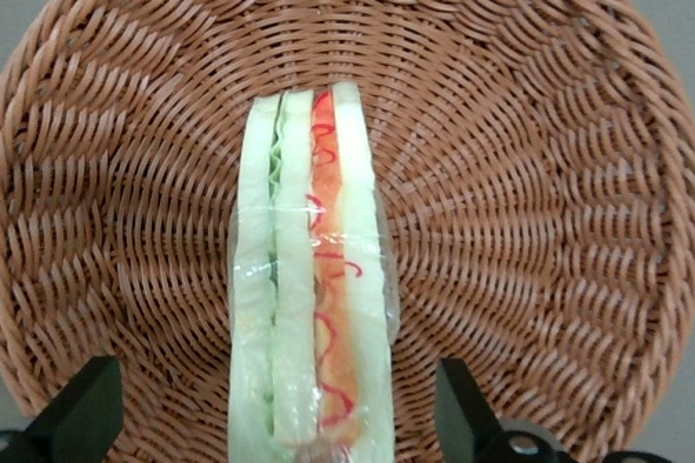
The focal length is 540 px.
In the direction the fingers point, how far is the round reddish-brown basket at (539, 204) ahead of the jaws? 9.5 cm or so.
Where does the round reddish-brown basket at (539, 204) sit, left or right, with respect to the gripper? Right, no doubt.
Fingertips to the sandwich at (308, 314), what's the distance? I estimate 1.8 cm.
in gripper-cam coordinates, is the round reddish-brown basket at (539, 204) an up move or a down move? Up.
